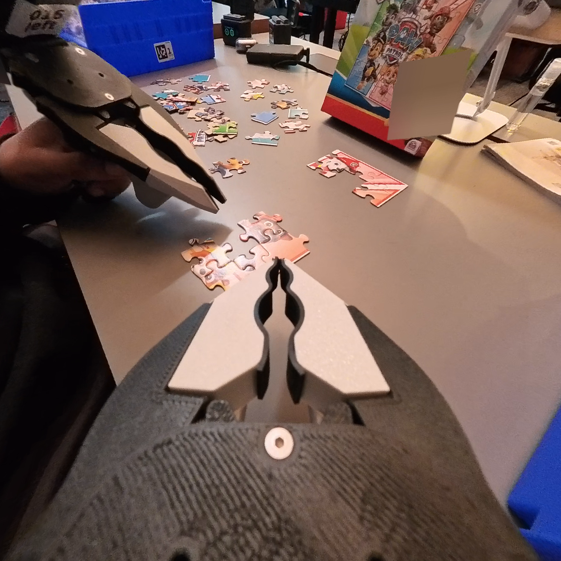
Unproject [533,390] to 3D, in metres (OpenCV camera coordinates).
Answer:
(0.175, 0.076, 0.163)

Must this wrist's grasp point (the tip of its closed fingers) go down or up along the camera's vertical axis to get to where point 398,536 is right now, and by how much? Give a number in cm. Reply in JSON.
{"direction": "down", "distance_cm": 5.6}

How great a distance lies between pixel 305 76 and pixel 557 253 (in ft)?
1.87

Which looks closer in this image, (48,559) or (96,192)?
(48,559)

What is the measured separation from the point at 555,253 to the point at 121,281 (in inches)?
16.53

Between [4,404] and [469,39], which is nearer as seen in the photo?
[4,404]

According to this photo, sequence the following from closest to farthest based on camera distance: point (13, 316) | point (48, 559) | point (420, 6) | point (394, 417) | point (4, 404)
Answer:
point (48, 559), point (394, 417), point (4, 404), point (13, 316), point (420, 6)

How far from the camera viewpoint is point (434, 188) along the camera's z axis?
0.30 meters

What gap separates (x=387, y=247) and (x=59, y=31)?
0.32 m

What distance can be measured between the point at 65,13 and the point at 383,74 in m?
0.34

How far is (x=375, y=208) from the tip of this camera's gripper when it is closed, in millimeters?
178

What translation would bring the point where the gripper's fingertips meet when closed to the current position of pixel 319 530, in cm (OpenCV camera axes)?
(0.7, 5.6, -11.4)

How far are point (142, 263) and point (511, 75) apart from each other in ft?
14.78

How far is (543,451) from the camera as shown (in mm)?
136

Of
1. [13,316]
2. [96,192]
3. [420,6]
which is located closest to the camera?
[13,316]

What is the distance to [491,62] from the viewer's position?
9.027 ft

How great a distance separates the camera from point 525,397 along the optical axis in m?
0.16

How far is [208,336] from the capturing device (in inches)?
3.16

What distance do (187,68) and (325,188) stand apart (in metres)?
0.52

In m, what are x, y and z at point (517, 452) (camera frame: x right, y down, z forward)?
(0.144, 0.104, 0.142)

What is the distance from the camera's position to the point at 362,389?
0.211 feet

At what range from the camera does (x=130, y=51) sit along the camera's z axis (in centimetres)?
47.4

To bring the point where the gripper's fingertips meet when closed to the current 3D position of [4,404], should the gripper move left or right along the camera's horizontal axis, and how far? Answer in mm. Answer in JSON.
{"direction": "left", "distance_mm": 193}

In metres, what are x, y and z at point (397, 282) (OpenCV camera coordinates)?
(0.106, 0.002, 0.214)

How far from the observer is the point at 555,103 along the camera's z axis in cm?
135.1

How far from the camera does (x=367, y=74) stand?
32.9 cm

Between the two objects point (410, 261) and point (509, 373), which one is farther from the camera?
point (410, 261)
